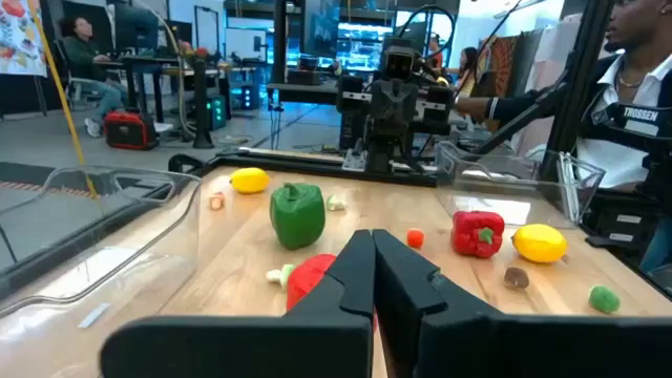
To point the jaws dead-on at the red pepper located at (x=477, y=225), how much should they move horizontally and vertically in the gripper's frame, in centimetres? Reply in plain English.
The in-plane displacement from the gripper axis to the red pepper located at (x=477, y=225) amounts to 18.0 cm to the right and 14.7 cm down.
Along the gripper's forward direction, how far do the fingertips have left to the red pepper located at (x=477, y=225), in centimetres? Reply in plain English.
Estimated 32.9 cm.
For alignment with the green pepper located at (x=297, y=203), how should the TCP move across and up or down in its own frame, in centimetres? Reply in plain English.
The in-plane displacement from the gripper axis to the green pepper located at (x=297, y=203) amounts to 6.4 cm to the left and 10.7 cm down.
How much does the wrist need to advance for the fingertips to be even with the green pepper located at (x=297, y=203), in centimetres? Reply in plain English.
I'd say 31.1 cm.
